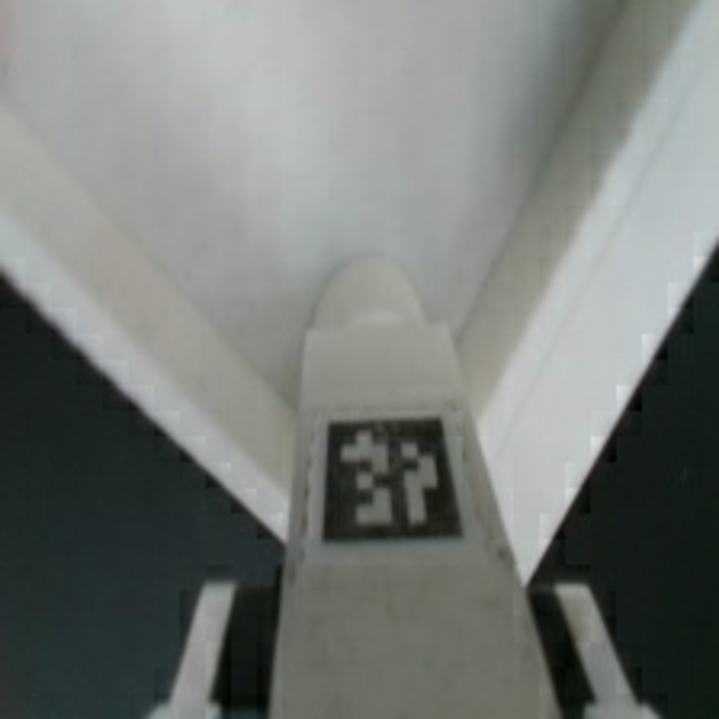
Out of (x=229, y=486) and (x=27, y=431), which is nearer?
(x=229, y=486)

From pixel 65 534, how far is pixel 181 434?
61mm

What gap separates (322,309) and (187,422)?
38 millimetres

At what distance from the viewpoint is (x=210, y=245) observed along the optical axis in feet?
0.430

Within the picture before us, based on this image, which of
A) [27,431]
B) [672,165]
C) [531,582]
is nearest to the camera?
[672,165]

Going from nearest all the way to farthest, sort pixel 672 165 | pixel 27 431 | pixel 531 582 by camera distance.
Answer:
pixel 672 165 → pixel 27 431 → pixel 531 582

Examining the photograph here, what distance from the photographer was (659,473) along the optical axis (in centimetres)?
15.9

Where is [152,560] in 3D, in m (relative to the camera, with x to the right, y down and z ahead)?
(-0.063, 0.034, 0.151)

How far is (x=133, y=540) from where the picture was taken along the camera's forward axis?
0.149 metres

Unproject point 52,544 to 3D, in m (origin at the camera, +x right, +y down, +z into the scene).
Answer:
(-0.091, 0.031, 0.148)

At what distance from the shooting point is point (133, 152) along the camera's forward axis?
0.408 ft

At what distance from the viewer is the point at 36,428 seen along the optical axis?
0.458 feet

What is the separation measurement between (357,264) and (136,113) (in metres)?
0.058

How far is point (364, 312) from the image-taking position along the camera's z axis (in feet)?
0.392

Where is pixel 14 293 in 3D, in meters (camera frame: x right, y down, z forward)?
(-0.090, -0.009, 0.131)

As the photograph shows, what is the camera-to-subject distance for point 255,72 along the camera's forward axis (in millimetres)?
123

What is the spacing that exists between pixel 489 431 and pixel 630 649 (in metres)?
0.094

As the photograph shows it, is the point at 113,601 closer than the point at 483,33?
No

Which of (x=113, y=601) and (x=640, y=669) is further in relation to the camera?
(x=640, y=669)

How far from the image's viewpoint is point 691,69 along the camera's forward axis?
0.104 metres

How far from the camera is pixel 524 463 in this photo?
12.3 cm
